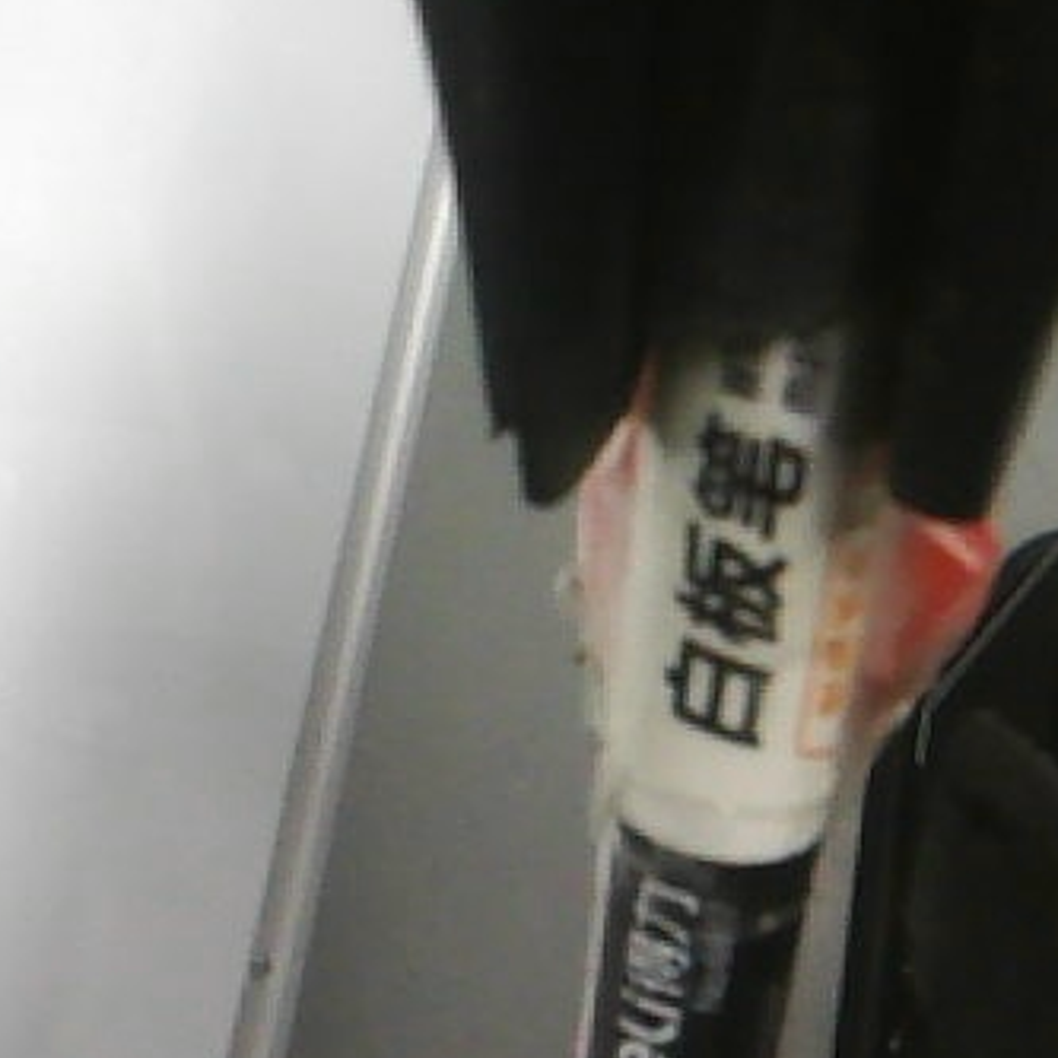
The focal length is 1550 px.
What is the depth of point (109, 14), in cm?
34.6
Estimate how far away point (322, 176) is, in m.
0.40
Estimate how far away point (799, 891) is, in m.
0.10
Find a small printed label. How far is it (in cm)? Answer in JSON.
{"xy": [700, 932], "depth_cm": 10.3}
